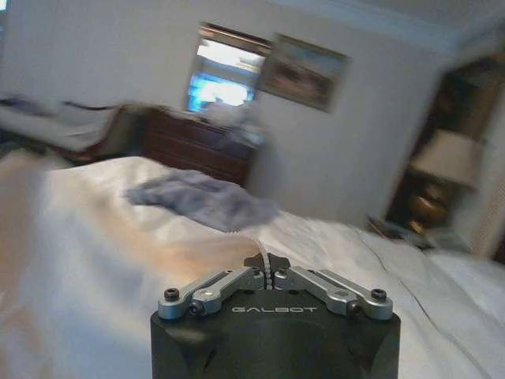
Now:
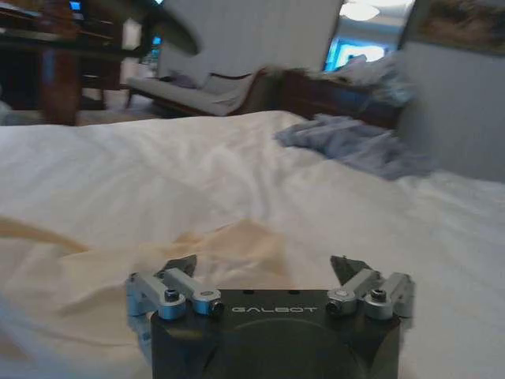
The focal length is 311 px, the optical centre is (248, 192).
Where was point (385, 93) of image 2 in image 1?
[243, 136]
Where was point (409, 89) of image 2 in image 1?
[261, 133]
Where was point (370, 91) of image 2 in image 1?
[230, 133]
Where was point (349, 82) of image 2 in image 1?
[211, 123]
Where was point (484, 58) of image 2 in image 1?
[314, 111]
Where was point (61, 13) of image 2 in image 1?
out of view
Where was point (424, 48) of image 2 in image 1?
[272, 98]
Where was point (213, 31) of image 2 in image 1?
[68, 57]
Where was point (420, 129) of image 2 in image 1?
[273, 166]
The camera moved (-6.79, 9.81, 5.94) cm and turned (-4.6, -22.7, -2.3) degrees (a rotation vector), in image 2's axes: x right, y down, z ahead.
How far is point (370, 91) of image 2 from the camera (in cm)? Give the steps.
Same point in image 1: (230, 133)
Lens distortion: small
Without the rotation = (230, 133) rotated by (4.6, 22.7, 2.3) degrees = (362, 104)
Disparity in y = 104 − 91 = 13 px
Pixels from centre = 104 − 192 = -88 px
Depth = (focal length × move down − pixels from centre × move ahead) / disparity = (311 × 9.81 − (-88) × 5.94) / 13 = (3050.91 − (-522.72)) / 13 = 3573.63 / 13 = 274.9 cm
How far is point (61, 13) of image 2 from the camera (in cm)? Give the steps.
Same point in image 1: out of view, so can't triangulate
Estimated depth ≈ 76.1 cm
